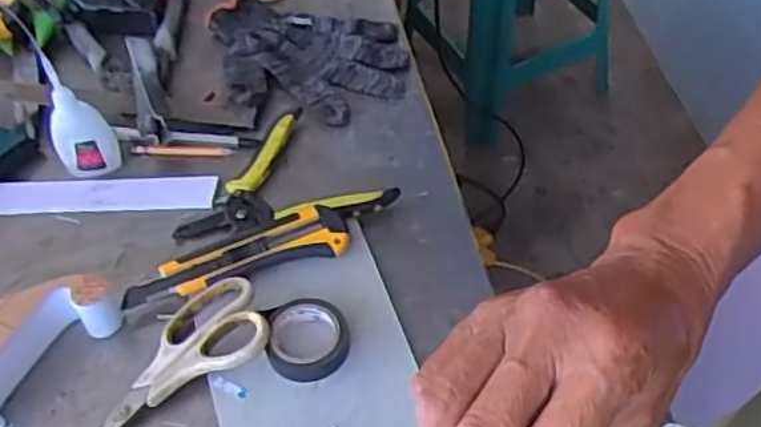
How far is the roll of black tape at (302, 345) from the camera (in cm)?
56.2
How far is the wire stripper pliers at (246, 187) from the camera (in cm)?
64.4
